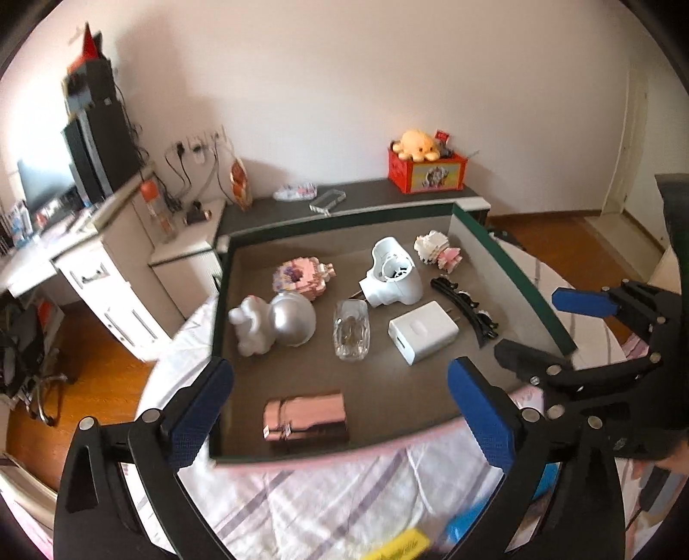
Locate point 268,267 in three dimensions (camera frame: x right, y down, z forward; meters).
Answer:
(-0.083, -0.019, 0.307)

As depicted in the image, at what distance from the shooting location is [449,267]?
0.930ft

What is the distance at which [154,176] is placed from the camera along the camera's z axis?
924 mm

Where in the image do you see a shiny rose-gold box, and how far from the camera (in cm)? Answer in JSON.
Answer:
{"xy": [306, 416], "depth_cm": 14.8}

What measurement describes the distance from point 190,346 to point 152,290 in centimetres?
84.2

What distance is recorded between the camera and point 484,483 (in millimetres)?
134

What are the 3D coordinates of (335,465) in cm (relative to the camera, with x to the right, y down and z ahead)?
(-0.2, 13.2, 16.0)

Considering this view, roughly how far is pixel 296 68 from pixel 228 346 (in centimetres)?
110.9

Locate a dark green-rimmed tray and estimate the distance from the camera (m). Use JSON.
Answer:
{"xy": [509, 266], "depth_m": 0.223}

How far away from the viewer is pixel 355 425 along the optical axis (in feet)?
0.586

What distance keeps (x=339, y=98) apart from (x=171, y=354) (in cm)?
112.7

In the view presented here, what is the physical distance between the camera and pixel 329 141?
3.489 feet

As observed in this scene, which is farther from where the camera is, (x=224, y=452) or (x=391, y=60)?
(x=391, y=60)

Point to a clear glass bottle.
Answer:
(352, 330)

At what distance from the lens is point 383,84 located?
35.98 inches

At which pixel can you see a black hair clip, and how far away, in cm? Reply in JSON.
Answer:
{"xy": [463, 303], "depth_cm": 24.2}

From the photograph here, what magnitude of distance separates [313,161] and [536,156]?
149.3 cm

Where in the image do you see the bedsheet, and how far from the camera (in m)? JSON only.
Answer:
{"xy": [327, 500], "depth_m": 0.141}

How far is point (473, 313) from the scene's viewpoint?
9.12 inches

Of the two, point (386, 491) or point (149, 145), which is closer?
point (386, 491)

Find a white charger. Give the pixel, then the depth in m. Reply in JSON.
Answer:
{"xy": [423, 332], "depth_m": 0.210}

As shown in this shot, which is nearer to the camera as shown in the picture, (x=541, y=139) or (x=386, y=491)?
(x=386, y=491)

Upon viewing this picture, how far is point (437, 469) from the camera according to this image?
5.91 inches
